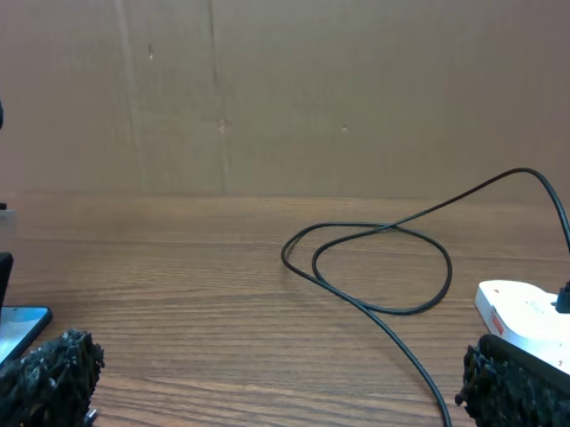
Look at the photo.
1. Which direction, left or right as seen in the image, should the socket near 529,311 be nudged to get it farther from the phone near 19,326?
right
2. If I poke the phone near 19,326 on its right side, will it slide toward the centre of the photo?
no
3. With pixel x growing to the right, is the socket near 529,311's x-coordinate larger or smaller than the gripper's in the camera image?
larger
